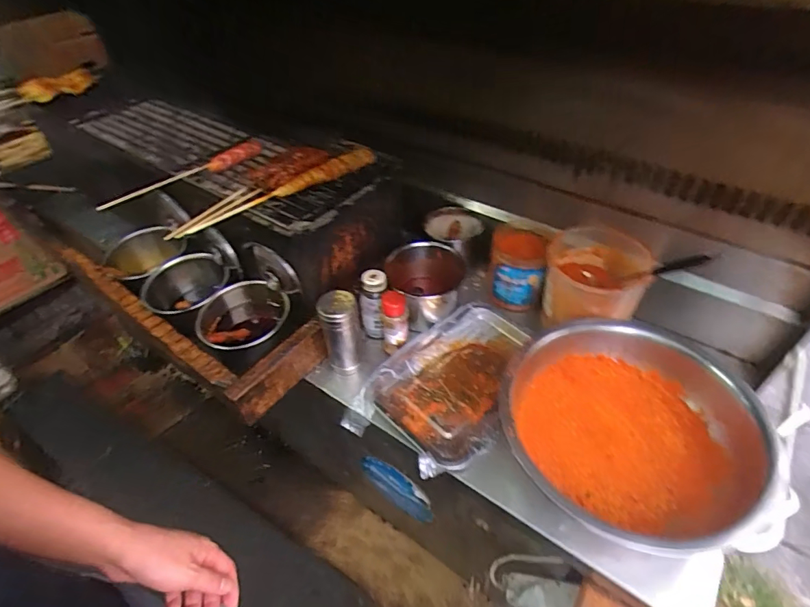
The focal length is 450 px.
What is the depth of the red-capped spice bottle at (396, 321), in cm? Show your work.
Opposite edges: (388, 289), (391, 353)
Actual size: about 11.5 cm
Size in the image = sqrt((391 - 388)^2 + (353 - 289)^2) = 64 px
Depth = focal length * actual size / size in the image = 450 * 11.5 / 64 = 80.9 cm
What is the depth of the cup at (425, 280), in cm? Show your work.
Opposite edges: (401, 246), (446, 316)
Actual size: about 16.4 cm
Size in the image = sqrt((446 - 401)^2 + (316 - 246)^2) = 83 px
Depth = focal length * actual size / size in the image = 450 * 16.4 / 83 = 88.9 cm
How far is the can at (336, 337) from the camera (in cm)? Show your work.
Opposite edges: (333, 290), (347, 374)
Actual size: about 14.8 cm
Size in the image = sqrt((347 - 333)^2 + (374 - 290)^2) = 85 px
Depth = focal length * actual size / size in the image = 450 * 14.8 / 85 = 78.4 cm
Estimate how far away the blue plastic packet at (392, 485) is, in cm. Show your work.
Opposite edges: (363, 457), (432, 519)
Actual size: about 20.9 cm
Size in the image = sqrt((432 - 363)^2 + (519 - 457)^2) = 93 px
Depth = focal length * actual size / size in the image = 450 * 20.9 / 93 = 101.1 cm
